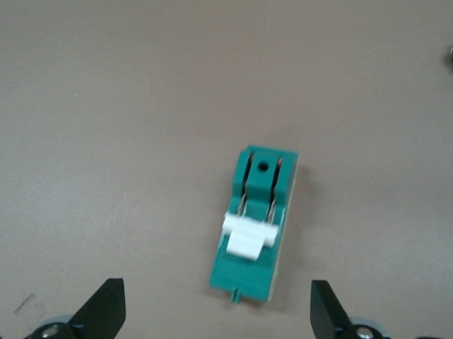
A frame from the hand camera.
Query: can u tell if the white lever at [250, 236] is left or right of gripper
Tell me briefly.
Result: Should be right.
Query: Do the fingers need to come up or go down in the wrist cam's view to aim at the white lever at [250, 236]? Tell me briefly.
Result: Up, toward the white lever at [250, 236].
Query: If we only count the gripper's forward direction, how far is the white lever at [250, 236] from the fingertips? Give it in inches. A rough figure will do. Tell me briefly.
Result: Something like 2 inches.
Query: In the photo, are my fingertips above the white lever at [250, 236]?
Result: No.
